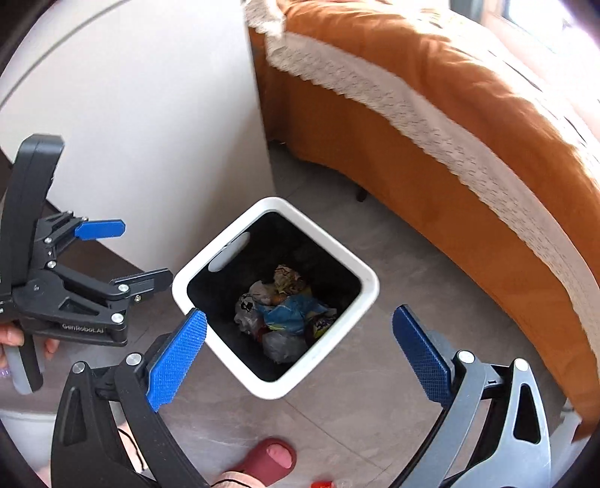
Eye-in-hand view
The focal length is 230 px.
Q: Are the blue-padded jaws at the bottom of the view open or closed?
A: Open
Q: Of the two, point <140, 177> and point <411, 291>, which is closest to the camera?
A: Point <140, 177>
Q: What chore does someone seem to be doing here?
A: Picking up trash
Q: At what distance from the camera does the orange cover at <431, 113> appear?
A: 26.5 centimetres
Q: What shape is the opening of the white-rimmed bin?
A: Square with rounded corners
